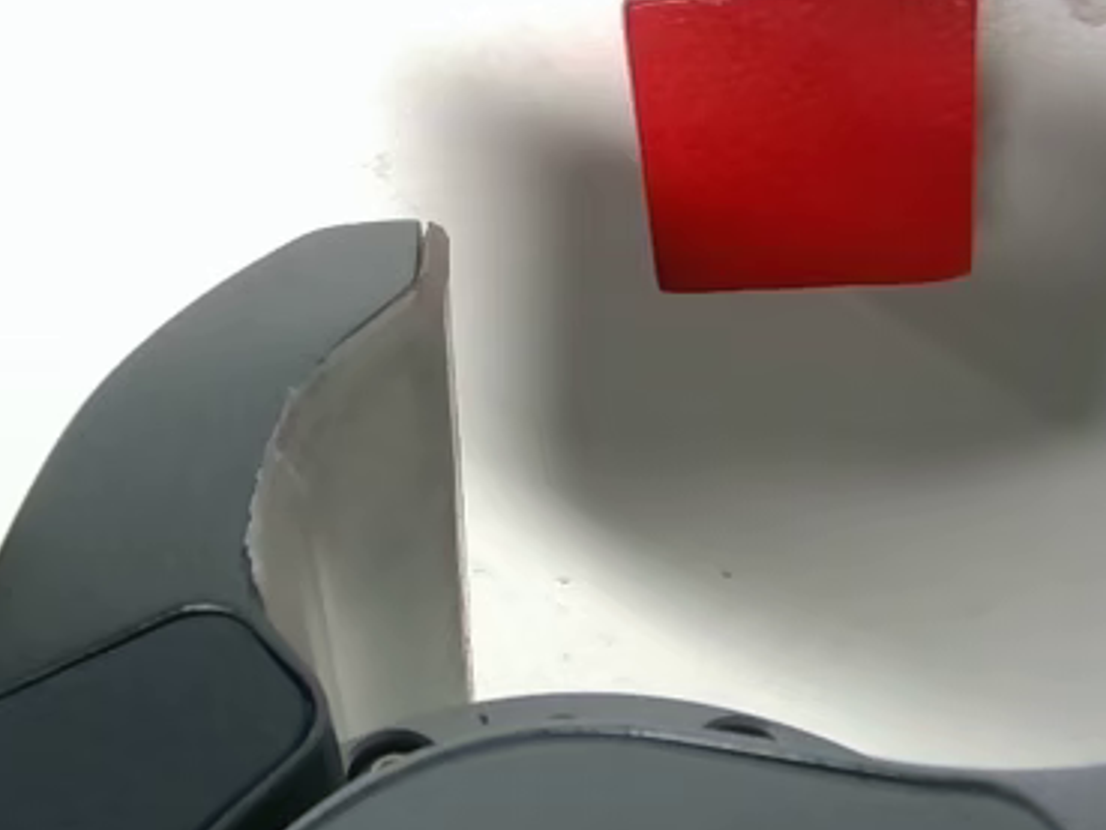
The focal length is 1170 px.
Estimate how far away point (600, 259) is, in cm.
20.4
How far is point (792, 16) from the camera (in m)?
0.131
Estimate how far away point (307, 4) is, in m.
0.195
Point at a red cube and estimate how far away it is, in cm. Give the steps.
Location: (807, 40)
Edges: (639, 120), (976, 82)
Apparent size = sqrt((976 - 639)^2 + (120 - 82)^2) = 339 px
Real size ≈ 3.7 cm
Depth = focal length * real size / apparent size = 1170 * 3.7 / 339 = 12.8 cm
